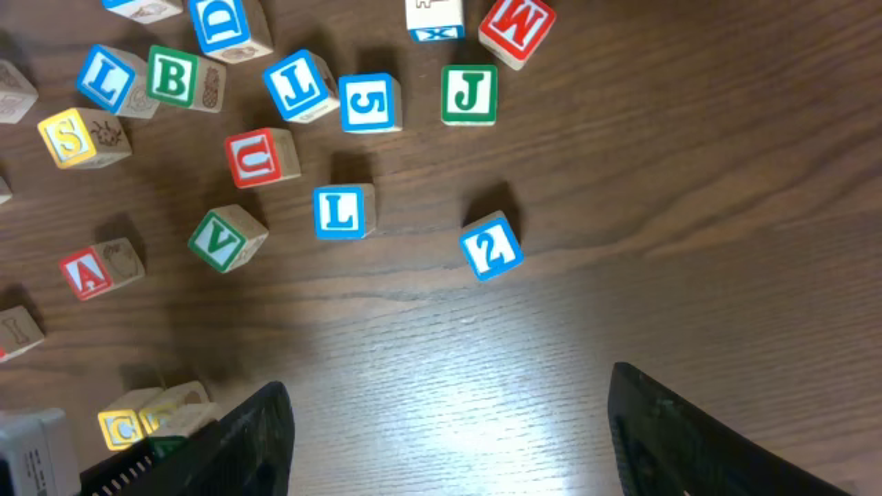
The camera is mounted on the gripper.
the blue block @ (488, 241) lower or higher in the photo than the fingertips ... higher
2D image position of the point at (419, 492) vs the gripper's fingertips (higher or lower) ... lower
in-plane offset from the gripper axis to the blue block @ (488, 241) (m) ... 0.03 right and 0.03 down
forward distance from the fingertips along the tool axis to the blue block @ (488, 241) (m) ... 0.16
